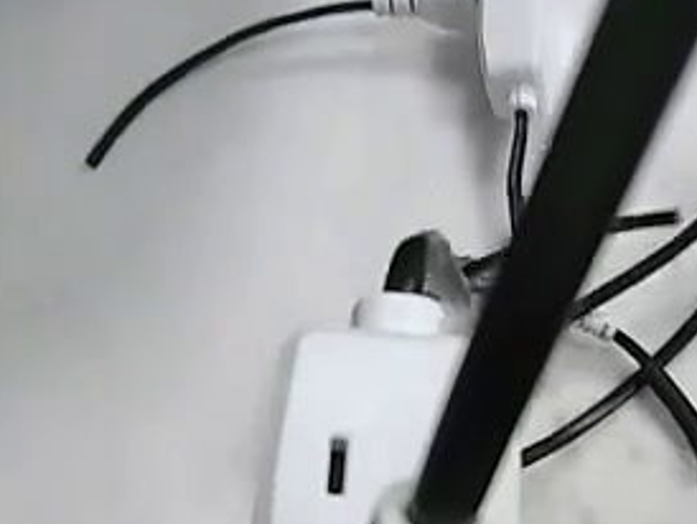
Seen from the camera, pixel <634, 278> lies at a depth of 35 centimetres.
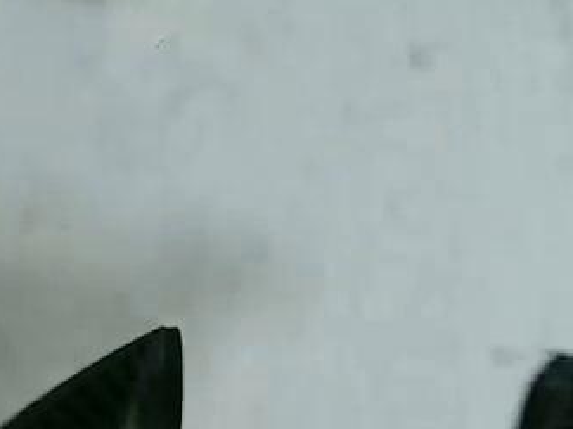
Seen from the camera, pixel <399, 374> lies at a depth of 18 centimetres.
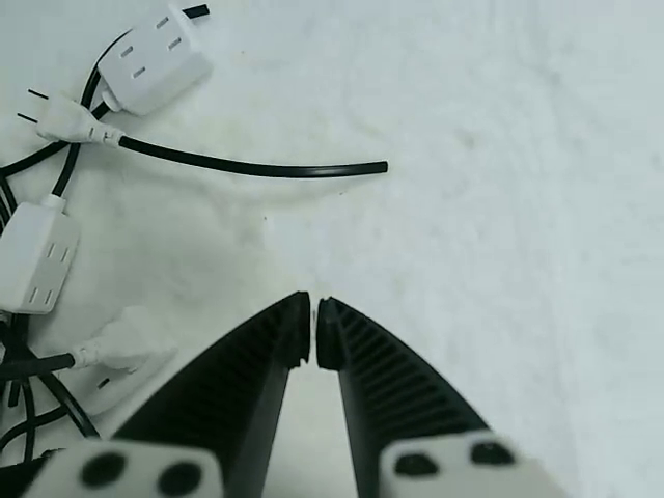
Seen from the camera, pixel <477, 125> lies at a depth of 22 centimetres.
